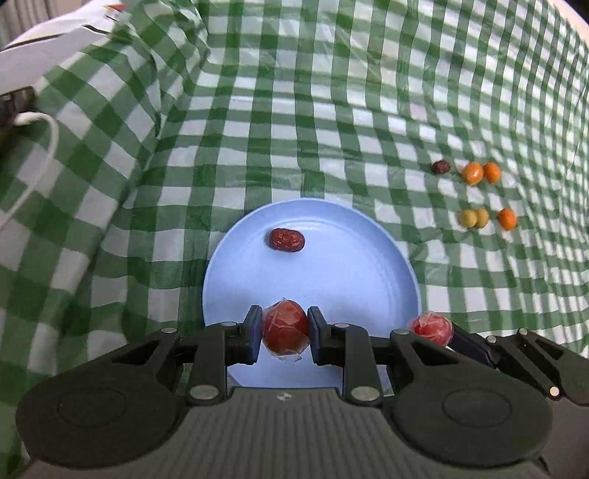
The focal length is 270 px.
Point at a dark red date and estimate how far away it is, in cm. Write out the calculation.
Pixel: (286, 240)
Opposite edges: (268, 237), (304, 242)
Size in the image = √((304 − 268)² + (242 − 237)²) = 36 px
Physical size ≈ 3.4 cm
Depth = focal length × physical size ÷ size in the image = 270 × 3.4 ÷ 36 = 25.5 cm
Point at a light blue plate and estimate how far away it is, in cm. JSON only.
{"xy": [353, 265], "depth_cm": 26.2}
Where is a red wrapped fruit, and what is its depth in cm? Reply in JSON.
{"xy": [284, 330], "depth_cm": 13.1}
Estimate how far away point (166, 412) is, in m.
0.048
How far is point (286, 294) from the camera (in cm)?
24.1
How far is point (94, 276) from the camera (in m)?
0.182
